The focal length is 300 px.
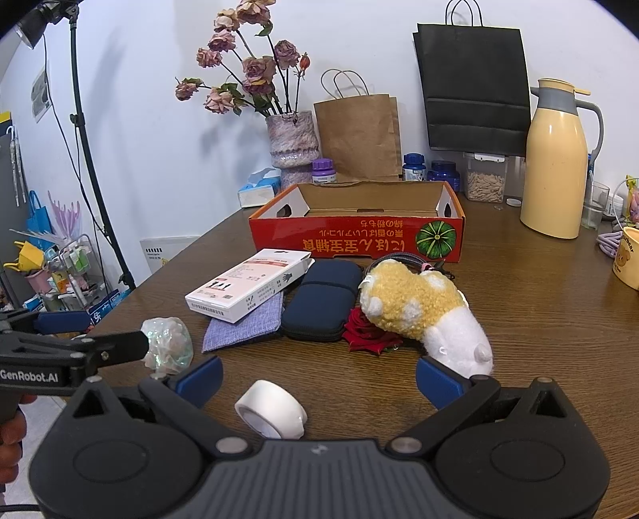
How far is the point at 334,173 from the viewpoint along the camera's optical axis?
72.1 centimetres

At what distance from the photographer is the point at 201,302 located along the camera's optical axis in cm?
33.2

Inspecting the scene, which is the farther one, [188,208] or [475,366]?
[188,208]

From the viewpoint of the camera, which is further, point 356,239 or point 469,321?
point 356,239

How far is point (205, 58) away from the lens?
1.777 ft

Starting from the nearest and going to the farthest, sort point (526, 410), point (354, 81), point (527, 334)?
point (526, 410)
point (527, 334)
point (354, 81)

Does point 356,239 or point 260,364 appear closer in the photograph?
point 260,364

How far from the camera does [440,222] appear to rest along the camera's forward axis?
374 mm

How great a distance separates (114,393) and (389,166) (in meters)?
0.75

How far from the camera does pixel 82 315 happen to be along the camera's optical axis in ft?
0.66

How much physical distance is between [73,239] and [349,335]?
2.04m

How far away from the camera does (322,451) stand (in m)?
0.05

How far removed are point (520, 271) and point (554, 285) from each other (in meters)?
0.06

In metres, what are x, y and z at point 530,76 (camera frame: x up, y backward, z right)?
(0.553, -0.468, 0.546)

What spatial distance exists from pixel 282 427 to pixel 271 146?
717 millimetres

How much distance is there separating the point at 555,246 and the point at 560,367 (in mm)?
315

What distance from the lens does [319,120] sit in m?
0.70

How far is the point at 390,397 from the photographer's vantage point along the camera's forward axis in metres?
0.23

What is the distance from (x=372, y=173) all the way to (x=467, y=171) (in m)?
0.24

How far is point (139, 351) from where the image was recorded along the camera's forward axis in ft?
0.52

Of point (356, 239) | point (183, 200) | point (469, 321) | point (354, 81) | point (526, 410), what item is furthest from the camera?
point (183, 200)

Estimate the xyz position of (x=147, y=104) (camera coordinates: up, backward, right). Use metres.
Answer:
(0.715, -0.843, -0.672)

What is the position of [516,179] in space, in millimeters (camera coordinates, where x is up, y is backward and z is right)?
(303, -648, 540)
